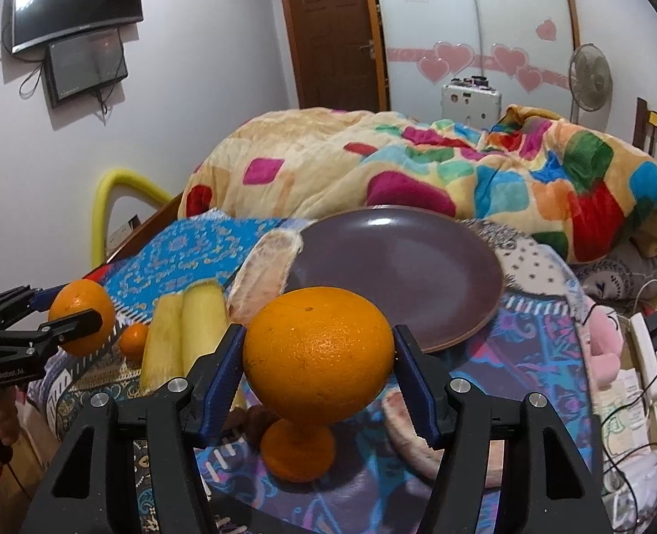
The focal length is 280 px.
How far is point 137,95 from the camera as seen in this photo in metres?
0.964

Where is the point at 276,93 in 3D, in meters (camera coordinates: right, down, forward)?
(-0.470, -1.613, 2.233)

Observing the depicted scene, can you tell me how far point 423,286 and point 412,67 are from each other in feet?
6.471

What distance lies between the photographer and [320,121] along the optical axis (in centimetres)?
83.6

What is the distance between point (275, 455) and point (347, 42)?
9.162ft

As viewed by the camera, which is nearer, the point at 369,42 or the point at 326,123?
the point at 326,123

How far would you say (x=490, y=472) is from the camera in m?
0.092

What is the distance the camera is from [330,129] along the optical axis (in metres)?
0.800

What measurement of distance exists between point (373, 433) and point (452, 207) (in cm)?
39.2

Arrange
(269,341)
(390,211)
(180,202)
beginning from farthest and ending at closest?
(180,202)
(390,211)
(269,341)

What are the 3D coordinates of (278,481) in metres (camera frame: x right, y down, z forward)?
(-0.026, 0.116, 0.118)

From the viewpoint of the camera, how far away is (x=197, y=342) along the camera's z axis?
16.0 cm

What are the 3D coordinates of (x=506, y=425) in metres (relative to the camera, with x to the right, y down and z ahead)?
(0.051, 0.045, 0.058)

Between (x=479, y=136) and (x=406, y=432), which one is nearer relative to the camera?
(x=406, y=432)

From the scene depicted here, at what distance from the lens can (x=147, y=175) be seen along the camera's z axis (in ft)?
3.818

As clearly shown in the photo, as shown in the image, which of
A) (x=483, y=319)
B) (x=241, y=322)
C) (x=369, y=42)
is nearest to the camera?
(x=483, y=319)

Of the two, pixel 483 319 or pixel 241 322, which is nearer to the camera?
pixel 483 319

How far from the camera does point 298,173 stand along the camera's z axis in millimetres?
557

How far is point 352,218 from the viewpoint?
0.304 m

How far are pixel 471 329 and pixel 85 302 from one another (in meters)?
0.274

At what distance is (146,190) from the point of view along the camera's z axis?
1154 millimetres

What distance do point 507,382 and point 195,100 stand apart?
1.879 metres

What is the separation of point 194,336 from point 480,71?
2.134 m
